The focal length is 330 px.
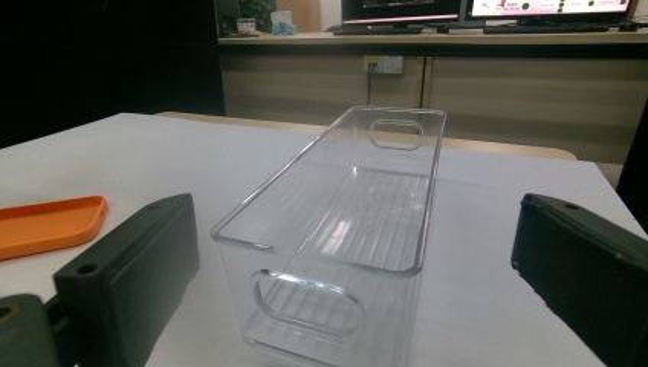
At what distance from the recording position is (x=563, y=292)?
2.82 inches

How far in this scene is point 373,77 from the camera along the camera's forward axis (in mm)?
1499

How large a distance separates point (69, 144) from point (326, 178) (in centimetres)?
45.5

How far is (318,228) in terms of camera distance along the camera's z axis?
0.950ft

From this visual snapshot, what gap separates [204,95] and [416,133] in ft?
4.18

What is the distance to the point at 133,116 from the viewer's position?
64.4cm

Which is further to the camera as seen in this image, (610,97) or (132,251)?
(610,97)

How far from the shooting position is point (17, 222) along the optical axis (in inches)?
12.36

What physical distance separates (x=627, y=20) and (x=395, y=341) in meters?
1.81

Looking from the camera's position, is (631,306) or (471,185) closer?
(631,306)

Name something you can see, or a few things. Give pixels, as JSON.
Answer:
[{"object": "bin", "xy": [321, 256]}]

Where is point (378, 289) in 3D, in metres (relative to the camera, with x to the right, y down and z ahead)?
(0.023, 0.045, 0.140)

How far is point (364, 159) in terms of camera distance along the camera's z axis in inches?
15.26

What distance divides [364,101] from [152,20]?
945mm

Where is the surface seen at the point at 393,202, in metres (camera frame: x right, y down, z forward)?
(0.069, 0.018, 0.325)

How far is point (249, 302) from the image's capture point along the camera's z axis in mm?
175

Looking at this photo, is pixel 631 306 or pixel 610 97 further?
pixel 610 97

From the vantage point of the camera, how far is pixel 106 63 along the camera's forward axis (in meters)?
1.13
